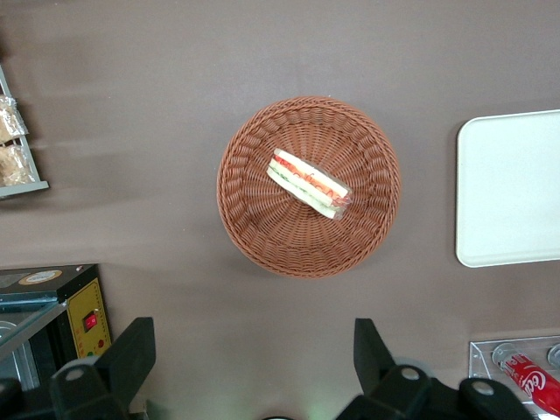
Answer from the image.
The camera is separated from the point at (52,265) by 62.9 centimetres.
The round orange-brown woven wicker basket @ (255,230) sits 59.7 centimetres from the camera.
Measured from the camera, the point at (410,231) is 61.3 centimetres away.
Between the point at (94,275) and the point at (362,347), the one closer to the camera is the point at (362,347).
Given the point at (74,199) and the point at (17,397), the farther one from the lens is the point at (74,199).
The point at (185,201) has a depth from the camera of 60.3 centimetres.
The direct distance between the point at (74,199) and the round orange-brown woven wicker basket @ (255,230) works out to 32.8 centimetres.
